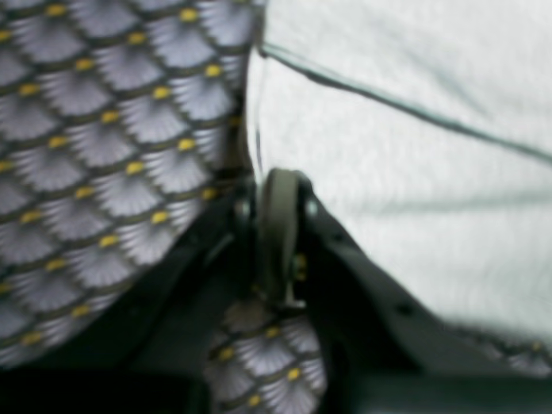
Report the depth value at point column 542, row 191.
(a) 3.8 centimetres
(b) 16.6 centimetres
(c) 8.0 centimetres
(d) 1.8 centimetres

b

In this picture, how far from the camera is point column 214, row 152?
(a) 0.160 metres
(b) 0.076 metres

a

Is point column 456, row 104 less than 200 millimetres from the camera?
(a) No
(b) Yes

b

